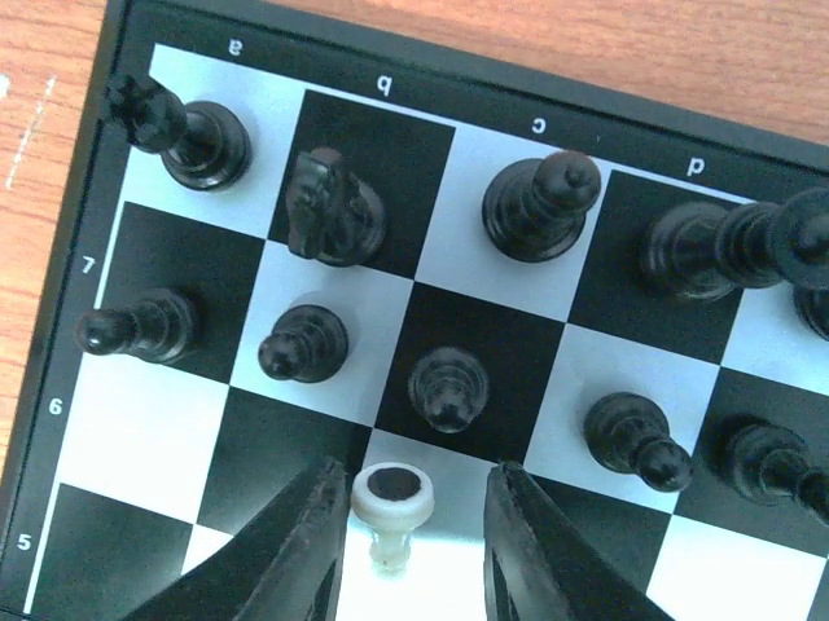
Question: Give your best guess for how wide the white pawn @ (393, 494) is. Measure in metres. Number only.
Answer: 0.013

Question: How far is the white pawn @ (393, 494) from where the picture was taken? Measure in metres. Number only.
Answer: 0.092

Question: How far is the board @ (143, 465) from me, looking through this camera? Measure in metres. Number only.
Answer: 0.108

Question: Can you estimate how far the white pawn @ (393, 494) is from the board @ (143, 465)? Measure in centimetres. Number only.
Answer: 5.7

